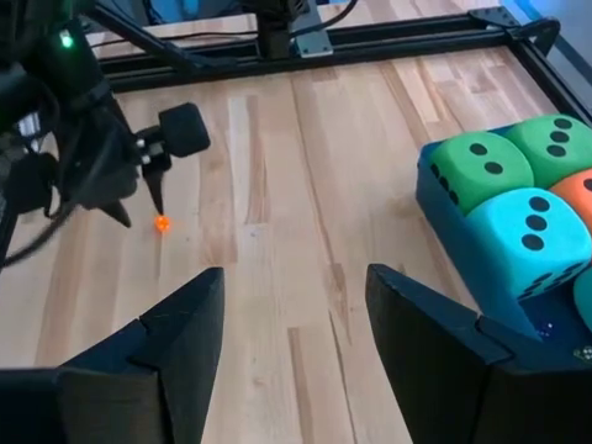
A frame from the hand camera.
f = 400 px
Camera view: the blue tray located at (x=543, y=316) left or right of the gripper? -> Hmm, right.
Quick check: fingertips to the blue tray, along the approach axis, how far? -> 224 mm forward.
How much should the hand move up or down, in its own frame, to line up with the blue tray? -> Go 162 mm down.
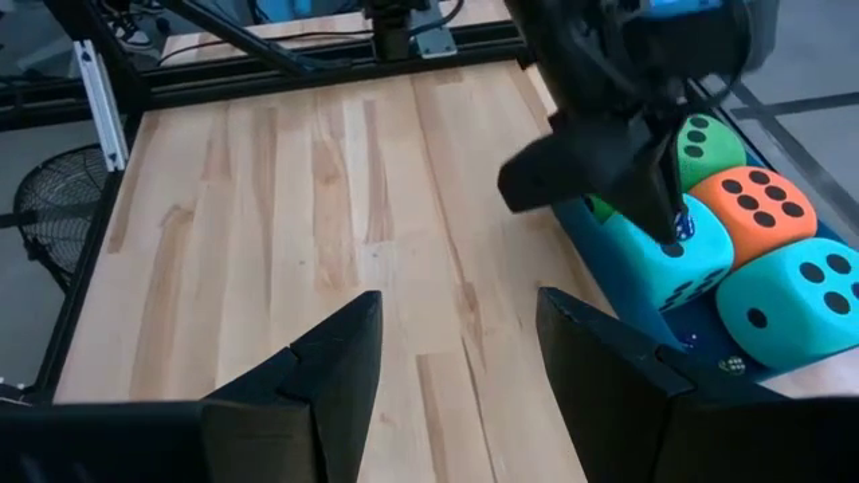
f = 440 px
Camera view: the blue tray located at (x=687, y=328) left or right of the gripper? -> Hmm, right.
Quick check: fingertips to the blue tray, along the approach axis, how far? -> 236 mm forward.
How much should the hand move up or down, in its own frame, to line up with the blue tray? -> Go 153 mm down.
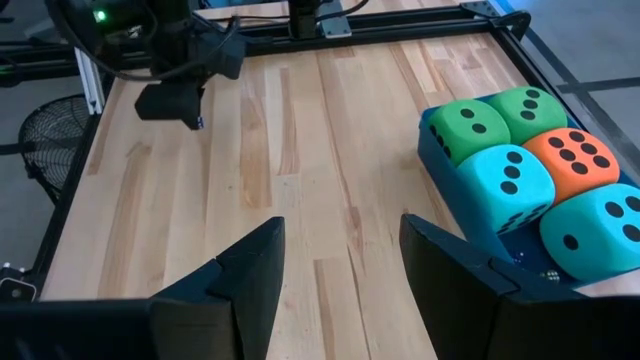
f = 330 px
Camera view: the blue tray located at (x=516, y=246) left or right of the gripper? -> Hmm, right.
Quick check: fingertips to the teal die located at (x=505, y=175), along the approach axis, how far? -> 234 mm forward.
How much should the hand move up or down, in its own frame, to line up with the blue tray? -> Go 154 mm down.
